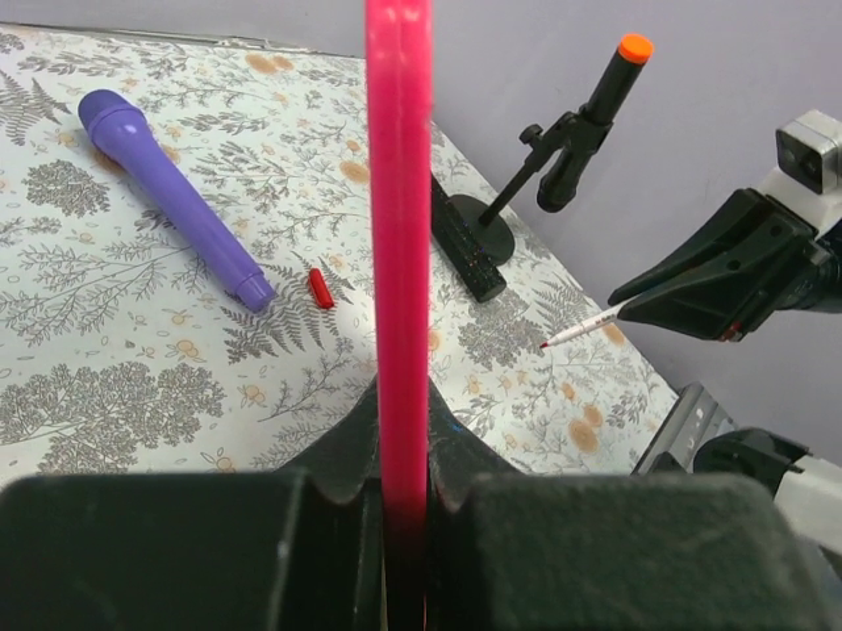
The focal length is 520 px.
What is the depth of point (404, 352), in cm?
6.4
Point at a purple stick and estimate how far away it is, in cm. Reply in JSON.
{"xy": [115, 124], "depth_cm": 42.2}
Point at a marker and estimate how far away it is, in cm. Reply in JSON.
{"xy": [603, 318], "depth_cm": 38.5}
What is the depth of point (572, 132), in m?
0.571
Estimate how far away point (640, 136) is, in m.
0.683
